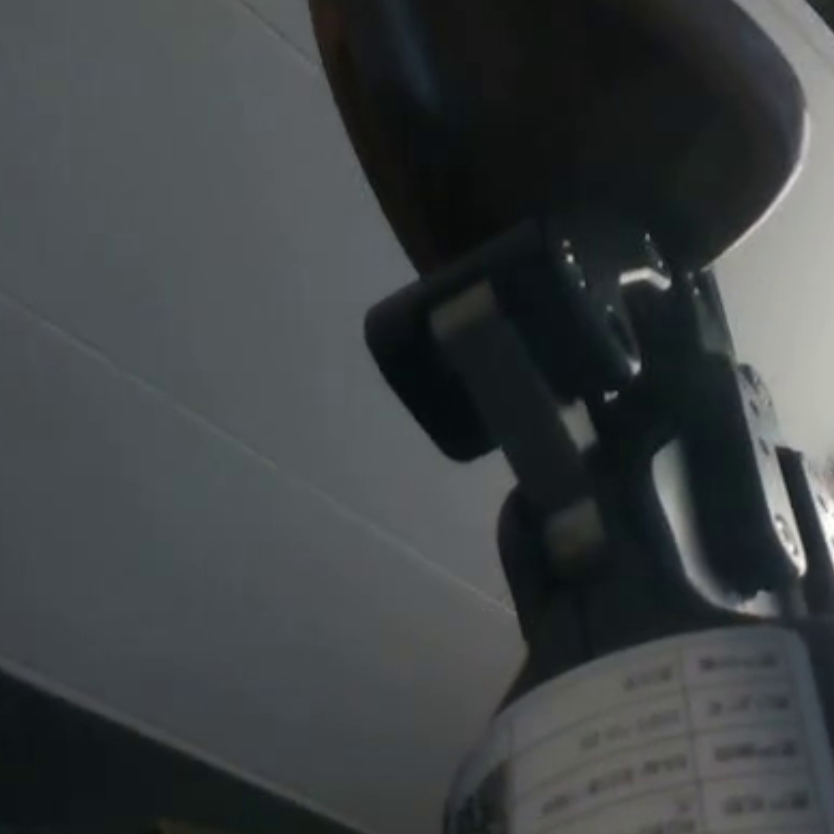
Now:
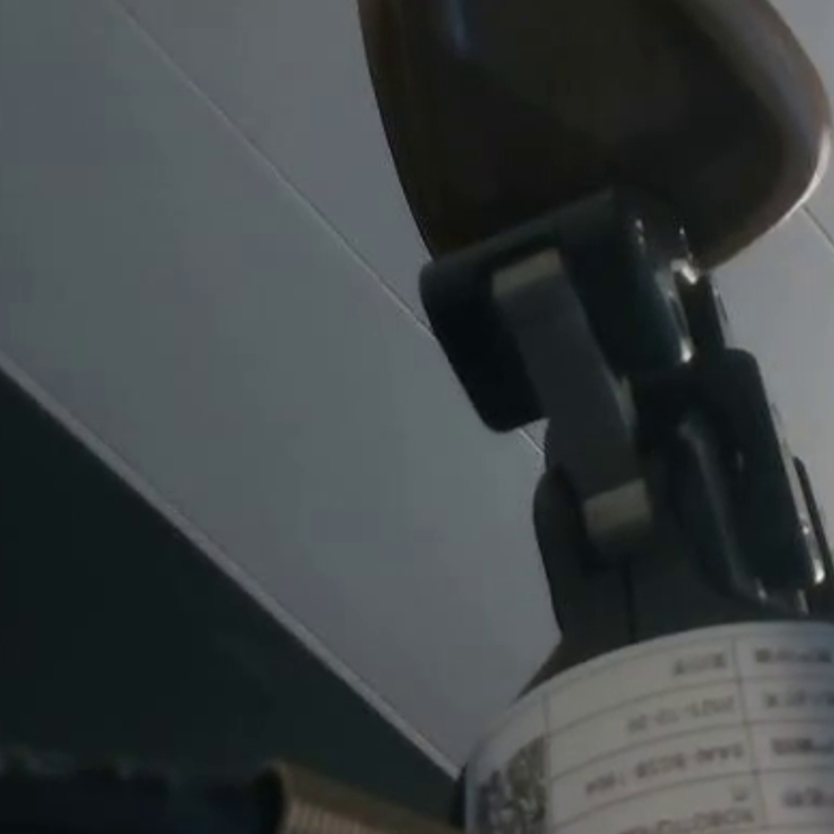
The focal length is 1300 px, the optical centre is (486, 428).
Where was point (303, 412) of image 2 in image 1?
[7, 473]
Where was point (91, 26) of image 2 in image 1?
out of view
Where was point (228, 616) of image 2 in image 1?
out of view
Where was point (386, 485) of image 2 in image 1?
[112, 523]
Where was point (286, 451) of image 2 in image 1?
out of view
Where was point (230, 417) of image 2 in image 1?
out of view
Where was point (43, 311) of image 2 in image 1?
out of view
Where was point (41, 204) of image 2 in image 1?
out of view
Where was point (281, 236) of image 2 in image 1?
out of view
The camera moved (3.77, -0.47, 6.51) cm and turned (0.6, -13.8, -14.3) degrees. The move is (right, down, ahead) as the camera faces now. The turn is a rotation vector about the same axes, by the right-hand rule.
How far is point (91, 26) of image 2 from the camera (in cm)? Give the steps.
In image 1: out of view, so can't triangulate
Depth by eye ≈ 130.4 cm
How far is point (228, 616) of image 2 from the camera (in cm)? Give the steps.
In image 1: out of view, so can't triangulate
Depth by eye ≈ 155.3 cm
